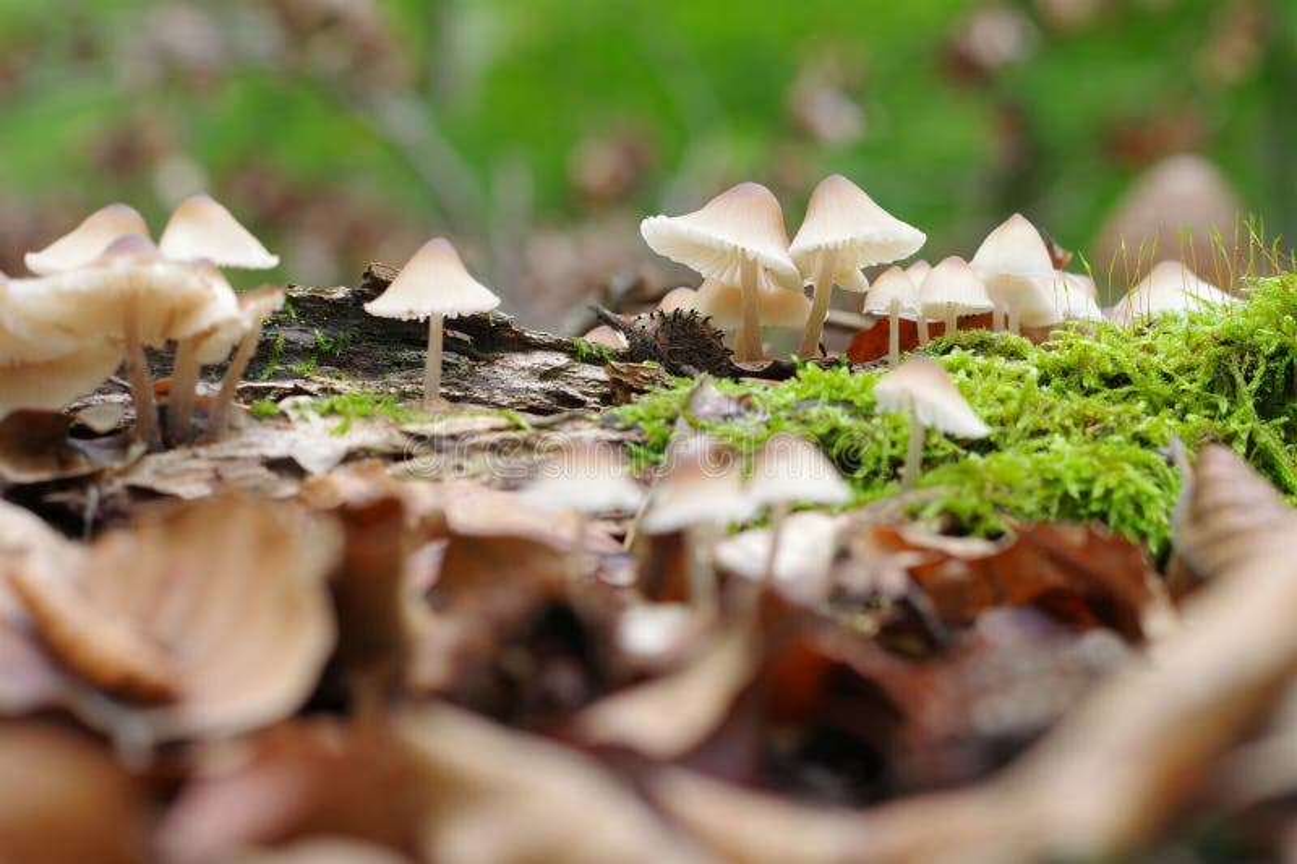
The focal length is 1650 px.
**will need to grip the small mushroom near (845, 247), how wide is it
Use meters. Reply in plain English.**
Looks like 0.020 m.

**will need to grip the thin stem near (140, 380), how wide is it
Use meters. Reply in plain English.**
Looks like 0.003 m.

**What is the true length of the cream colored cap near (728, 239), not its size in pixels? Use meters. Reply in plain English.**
It's about 0.027 m long.

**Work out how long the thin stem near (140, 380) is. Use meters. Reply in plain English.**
About 0.024 m.

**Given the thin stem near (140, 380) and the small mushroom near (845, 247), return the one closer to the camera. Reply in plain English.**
That's the thin stem.

